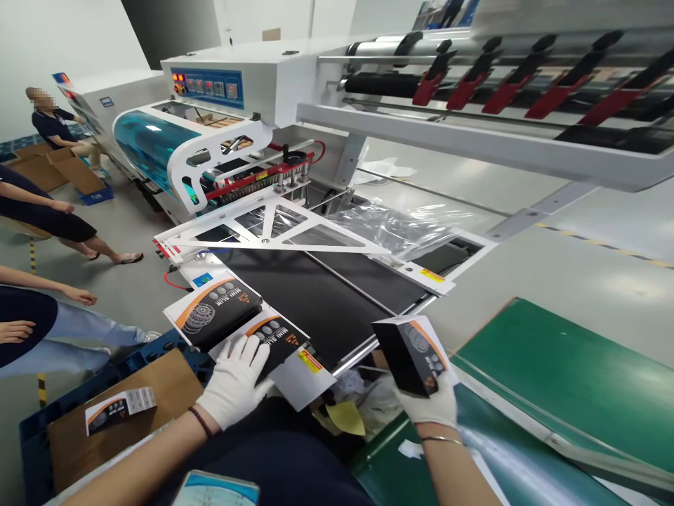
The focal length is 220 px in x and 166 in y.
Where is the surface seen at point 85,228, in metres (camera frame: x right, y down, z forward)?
(-1.712, -0.233, 1.005)

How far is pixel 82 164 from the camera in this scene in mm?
1501

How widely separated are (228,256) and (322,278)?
0.369 m

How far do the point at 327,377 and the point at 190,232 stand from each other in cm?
74.8

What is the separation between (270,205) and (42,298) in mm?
1036

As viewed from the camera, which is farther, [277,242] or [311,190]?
[311,190]

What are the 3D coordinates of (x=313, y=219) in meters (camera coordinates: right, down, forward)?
(-0.086, -0.172, 0.875)

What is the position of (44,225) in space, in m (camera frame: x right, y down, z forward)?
(-1.896, -0.247, 0.841)

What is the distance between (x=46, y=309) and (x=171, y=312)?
738mm

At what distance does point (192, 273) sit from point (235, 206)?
0.411m

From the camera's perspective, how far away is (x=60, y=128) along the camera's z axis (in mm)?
1419

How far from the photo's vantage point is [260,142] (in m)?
0.805

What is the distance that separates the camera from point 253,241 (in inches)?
29.77

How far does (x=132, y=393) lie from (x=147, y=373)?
18.0 cm

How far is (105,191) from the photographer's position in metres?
1.813

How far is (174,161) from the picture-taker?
60.0 centimetres

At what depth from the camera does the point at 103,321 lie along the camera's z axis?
2.516ft

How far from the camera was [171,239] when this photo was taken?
67.8cm

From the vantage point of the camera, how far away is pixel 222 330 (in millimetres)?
388

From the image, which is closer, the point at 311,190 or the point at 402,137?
the point at 402,137
